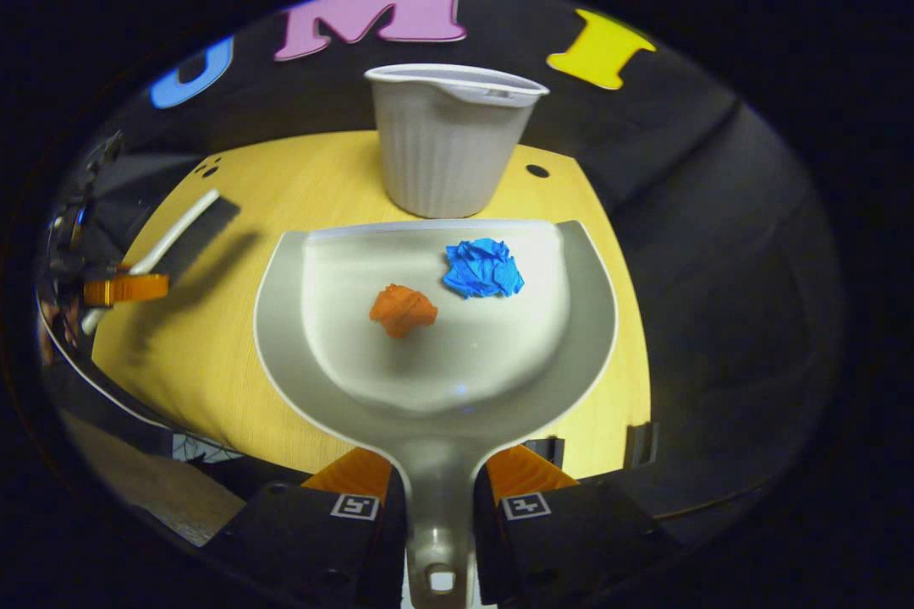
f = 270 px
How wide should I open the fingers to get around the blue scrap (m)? 0.047
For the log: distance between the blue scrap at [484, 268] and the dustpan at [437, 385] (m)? 0.091
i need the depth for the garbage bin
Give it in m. 0.237
